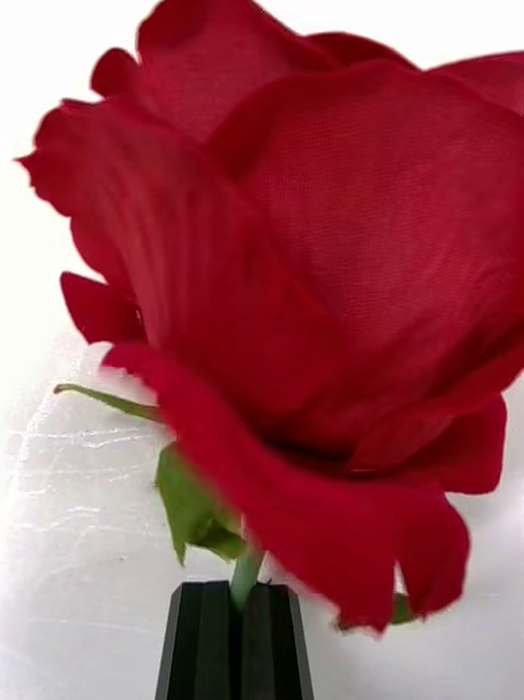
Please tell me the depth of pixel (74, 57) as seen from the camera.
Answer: 140 mm
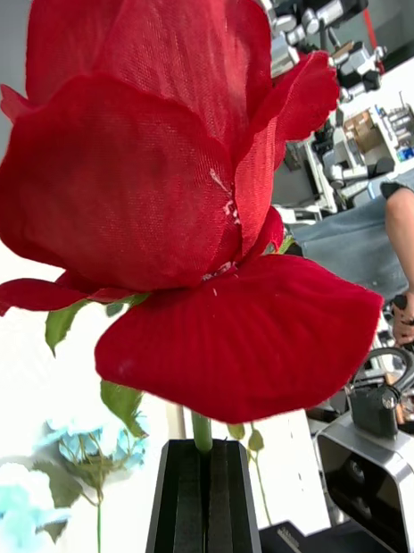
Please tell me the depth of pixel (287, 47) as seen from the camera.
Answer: 2290 mm
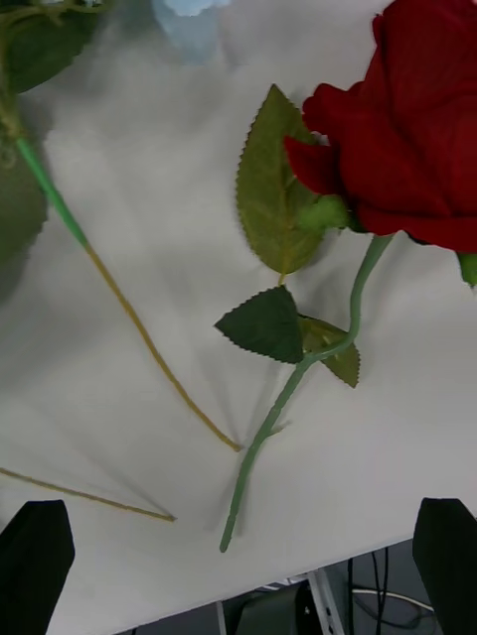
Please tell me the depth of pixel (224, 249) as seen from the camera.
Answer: 188 mm
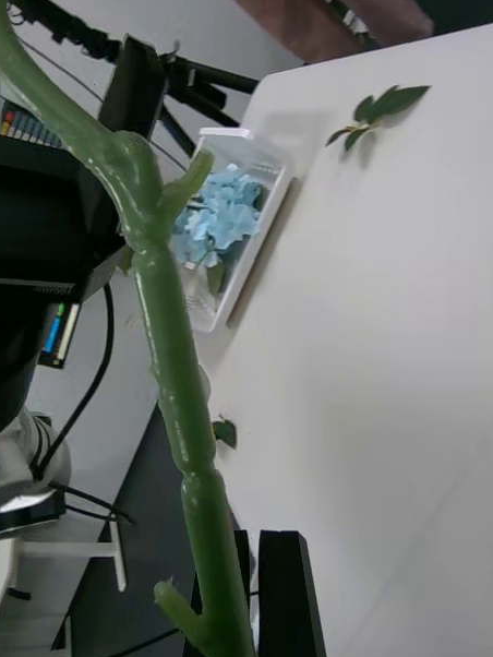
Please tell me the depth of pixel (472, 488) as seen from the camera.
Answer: 374 mm
